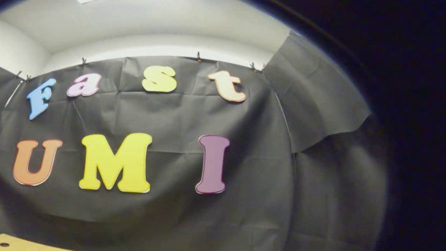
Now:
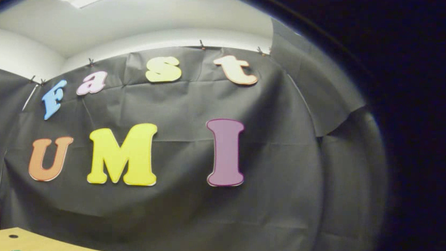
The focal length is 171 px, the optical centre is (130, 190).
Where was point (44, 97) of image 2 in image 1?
[29, 95]
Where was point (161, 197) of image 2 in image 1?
[153, 204]
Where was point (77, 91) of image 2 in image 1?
[67, 92]
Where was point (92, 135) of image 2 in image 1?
[84, 140]
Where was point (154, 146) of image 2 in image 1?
[149, 156]
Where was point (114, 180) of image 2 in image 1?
[108, 186]
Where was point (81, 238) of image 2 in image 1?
[73, 243]
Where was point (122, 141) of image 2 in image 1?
[117, 149]
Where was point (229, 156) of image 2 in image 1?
[215, 167]
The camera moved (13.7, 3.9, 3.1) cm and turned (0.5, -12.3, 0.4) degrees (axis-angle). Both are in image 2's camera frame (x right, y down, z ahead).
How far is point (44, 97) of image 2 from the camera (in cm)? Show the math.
Same point in image 1: (29, 95)
Lens distortion: too large to triangulate
Depth by eye ≈ 106.3 cm
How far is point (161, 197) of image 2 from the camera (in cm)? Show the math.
Same point in image 1: (153, 204)
Lens distortion: small
Corrected for the turn = (153, 204) rotated by (-0.5, 12.3, -0.4) degrees = (192, 206)
Parallax in x = 192 − 161 = 31 px
Pixels from centre = 192 − 130 = 62 px
Depth = (focal length × move right − pixels from centre × move ahead) / parallax = (171 × 13.7 − 62 × 3.1) / 31 = (2342.7 − 192.2) / 31 = 2150.5 / 31 = 69.4 cm
